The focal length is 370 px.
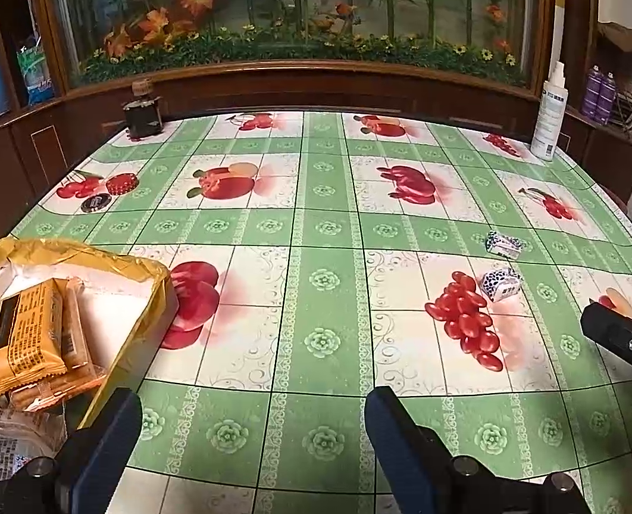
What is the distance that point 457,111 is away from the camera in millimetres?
1193

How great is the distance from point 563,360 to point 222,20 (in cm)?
130.7

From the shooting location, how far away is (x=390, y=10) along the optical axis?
3.496 ft

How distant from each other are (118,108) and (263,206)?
1124 mm

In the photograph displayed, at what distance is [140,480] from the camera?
0.149 meters

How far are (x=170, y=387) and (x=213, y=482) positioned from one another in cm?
6.7

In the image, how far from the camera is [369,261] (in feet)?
0.966

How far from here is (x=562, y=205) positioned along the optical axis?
16.38 inches

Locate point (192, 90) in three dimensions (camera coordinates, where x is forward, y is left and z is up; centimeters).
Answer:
(111.8, 39.7, 58.2)

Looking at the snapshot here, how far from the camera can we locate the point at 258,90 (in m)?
1.139

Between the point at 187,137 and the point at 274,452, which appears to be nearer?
the point at 274,452

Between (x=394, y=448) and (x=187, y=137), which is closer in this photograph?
(x=394, y=448)

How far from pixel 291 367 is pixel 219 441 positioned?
0.206 ft

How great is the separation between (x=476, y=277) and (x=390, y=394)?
21.3 cm

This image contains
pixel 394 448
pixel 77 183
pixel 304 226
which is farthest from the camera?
pixel 77 183

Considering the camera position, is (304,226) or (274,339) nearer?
(274,339)

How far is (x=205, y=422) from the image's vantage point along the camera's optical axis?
182 mm

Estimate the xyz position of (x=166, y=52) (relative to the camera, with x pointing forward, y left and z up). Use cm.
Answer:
(106.5, 48.3, 73.5)

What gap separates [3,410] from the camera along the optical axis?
0.115m

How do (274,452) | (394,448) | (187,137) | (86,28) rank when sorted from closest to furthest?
1. (394,448)
2. (274,452)
3. (187,137)
4. (86,28)

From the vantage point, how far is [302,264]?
11.38 inches

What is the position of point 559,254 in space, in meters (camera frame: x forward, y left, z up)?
(0.325, -0.259, 0.010)

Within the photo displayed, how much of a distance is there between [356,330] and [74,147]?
4.755ft
